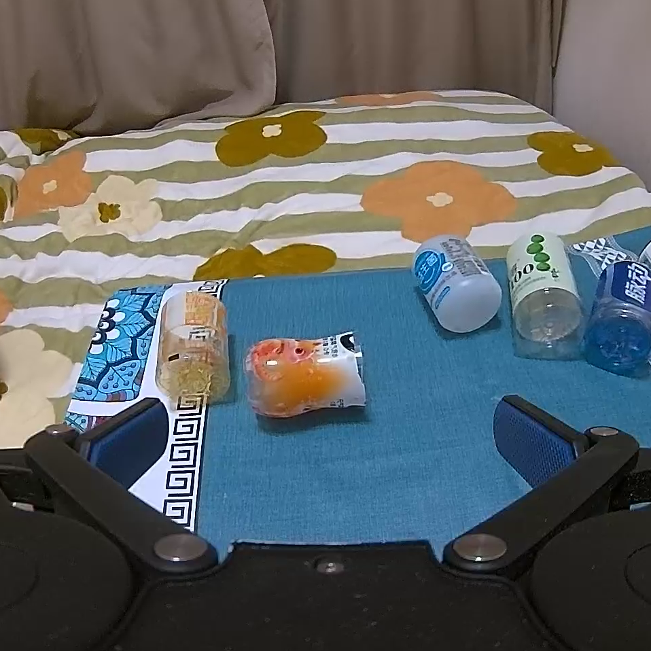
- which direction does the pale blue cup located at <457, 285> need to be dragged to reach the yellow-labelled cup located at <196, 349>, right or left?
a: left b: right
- a
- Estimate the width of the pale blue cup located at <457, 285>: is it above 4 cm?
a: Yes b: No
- a
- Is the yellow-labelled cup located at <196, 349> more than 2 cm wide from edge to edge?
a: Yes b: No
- a
